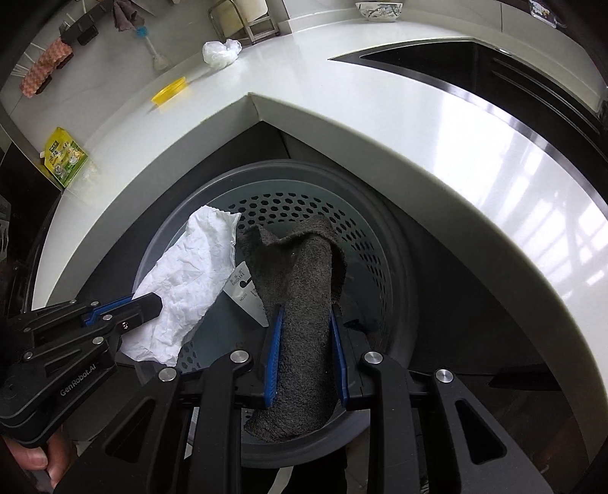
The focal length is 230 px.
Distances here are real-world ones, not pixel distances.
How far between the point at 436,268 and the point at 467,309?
0.114ft

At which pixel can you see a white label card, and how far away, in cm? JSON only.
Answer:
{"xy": [247, 296], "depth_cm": 32.4}

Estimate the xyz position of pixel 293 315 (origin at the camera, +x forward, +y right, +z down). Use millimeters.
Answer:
(104, -5, 25)

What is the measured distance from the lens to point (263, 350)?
0.082 metres

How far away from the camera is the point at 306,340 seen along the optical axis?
0.319ft

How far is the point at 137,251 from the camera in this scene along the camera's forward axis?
22.5 cm

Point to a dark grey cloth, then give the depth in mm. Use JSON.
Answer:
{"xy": [304, 304], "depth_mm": 107}

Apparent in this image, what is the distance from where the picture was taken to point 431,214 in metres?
0.102

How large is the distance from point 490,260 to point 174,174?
0.255 meters

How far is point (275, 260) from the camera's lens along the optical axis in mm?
139

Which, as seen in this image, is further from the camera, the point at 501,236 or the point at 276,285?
the point at 276,285

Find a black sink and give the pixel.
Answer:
(474, 64)

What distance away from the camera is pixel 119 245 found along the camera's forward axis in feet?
0.657

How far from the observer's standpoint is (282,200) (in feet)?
0.811

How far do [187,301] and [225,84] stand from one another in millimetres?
255

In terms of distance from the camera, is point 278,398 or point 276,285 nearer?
point 278,398

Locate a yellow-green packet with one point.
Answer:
[65, 160]

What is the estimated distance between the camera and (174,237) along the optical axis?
23.2 centimetres

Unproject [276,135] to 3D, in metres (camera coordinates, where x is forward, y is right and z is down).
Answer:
(0.238, -0.033, -0.141)

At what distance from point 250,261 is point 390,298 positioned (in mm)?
100

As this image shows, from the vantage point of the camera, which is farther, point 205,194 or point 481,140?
point 205,194
